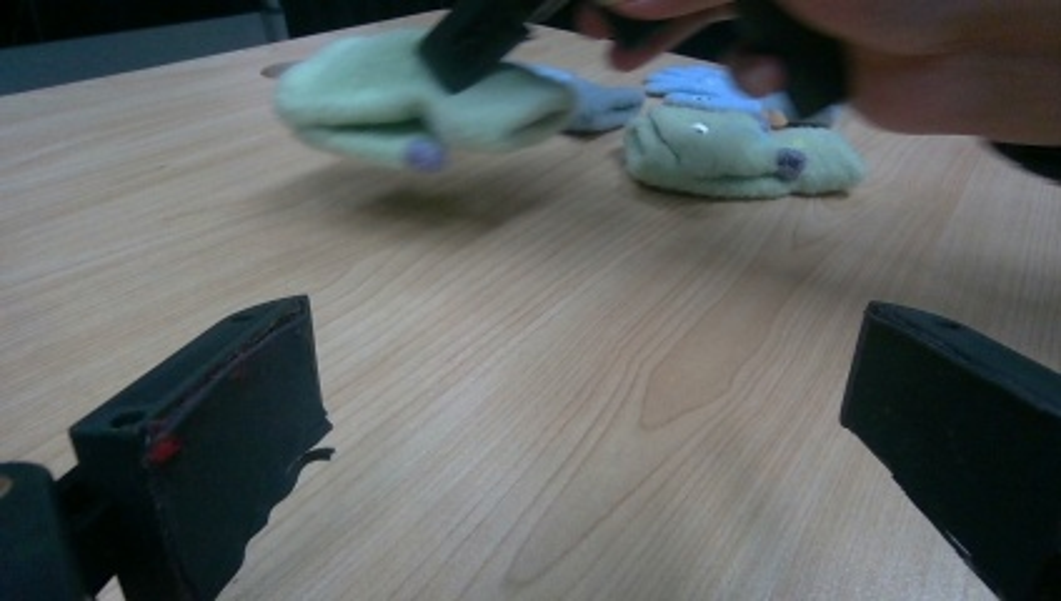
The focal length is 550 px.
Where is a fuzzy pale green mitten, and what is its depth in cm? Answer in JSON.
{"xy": [704, 154], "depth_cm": 26.3}
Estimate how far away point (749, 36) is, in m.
0.18
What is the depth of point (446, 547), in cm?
13.0
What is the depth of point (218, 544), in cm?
6.6
